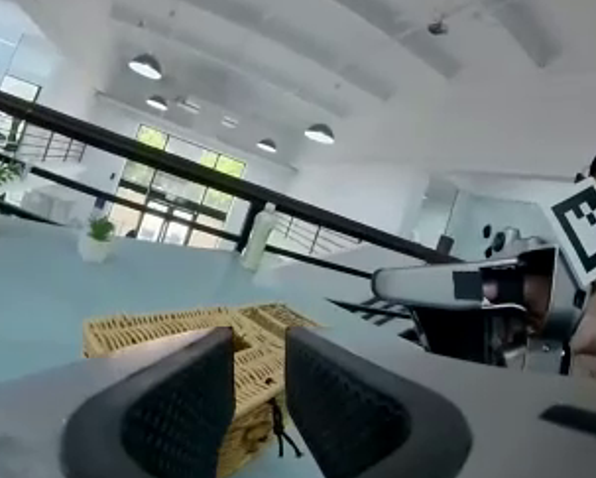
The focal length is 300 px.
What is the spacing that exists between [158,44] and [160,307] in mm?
5935

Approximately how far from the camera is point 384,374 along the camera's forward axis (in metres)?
0.076

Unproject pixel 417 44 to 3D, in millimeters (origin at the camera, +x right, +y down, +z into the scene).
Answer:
(1741, -2580, 3444)

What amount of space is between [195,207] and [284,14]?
4.525m

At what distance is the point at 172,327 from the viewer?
272 mm

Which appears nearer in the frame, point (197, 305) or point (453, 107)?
point (197, 305)

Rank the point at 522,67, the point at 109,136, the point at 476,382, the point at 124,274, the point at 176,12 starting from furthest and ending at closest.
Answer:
the point at 176,12, the point at 522,67, the point at 109,136, the point at 124,274, the point at 476,382

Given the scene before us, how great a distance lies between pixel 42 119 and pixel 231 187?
764mm

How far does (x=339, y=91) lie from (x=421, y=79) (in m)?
1.582

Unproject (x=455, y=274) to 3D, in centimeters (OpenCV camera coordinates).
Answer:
(9.9, 2.5, 18.4)

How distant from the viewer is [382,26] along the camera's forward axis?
322.9 centimetres

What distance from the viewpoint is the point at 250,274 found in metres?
0.879

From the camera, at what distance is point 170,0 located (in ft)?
10.958

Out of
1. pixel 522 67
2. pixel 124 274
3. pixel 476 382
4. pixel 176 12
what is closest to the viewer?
pixel 476 382

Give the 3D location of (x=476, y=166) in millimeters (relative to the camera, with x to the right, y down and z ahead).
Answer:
(2305, -844, 3498)

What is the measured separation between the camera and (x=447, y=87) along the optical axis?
13.344ft

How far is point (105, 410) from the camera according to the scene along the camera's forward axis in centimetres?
6.3

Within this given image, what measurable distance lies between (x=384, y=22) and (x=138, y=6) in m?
3.944

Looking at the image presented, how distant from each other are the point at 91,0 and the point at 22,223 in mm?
5167

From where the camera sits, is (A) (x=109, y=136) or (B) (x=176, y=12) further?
(B) (x=176, y=12)

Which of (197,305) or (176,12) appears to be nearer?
(197,305)

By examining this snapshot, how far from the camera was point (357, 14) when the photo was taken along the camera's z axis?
10.135 feet

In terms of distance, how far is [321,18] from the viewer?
11.379 ft
